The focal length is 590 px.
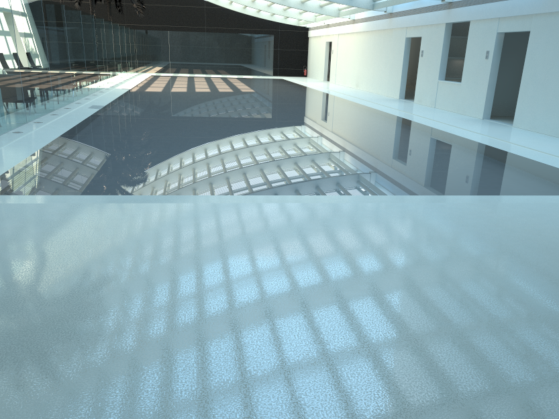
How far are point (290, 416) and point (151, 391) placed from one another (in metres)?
0.72

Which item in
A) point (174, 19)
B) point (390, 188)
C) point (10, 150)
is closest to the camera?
point (390, 188)

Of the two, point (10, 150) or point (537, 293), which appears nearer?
point (537, 293)

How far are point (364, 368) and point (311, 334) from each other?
50 cm

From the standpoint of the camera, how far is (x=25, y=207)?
629 centimetres

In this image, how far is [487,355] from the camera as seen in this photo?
3354 mm

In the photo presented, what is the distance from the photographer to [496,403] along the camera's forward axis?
2.84m

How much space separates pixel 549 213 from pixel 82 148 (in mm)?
7550

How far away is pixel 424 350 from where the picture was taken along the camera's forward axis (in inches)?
133

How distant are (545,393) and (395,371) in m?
0.78

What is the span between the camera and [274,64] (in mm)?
44108

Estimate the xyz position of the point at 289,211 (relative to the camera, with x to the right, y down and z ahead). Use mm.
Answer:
(110, 34, 6495)

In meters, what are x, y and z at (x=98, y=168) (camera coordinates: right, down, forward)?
(-2.66, -0.59, 8.81)

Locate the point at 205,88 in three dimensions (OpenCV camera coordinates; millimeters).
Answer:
(-3397, -5370, 27975)

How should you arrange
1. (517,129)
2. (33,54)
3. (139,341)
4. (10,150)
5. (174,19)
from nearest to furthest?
(139,341)
(10,150)
(33,54)
(517,129)
(174,19)

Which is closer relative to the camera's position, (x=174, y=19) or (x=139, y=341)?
(x=139, y=341)

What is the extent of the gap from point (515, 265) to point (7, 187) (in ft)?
19.6

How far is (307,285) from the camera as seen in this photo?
4353mm

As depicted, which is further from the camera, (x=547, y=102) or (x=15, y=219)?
(x=547, y=102)

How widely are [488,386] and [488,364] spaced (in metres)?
0.25

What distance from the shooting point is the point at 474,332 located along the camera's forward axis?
3.65 m

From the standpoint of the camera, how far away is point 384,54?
26.9m

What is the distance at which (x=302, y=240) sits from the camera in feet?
17.9
